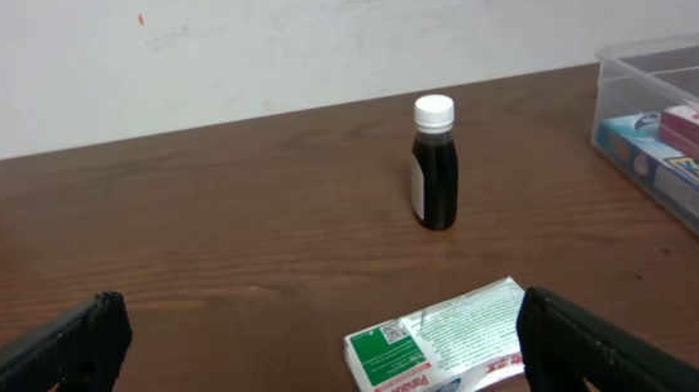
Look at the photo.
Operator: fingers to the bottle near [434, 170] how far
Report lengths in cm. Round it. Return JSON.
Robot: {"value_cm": 26}
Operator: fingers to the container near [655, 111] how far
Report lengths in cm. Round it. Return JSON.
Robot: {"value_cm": 37}
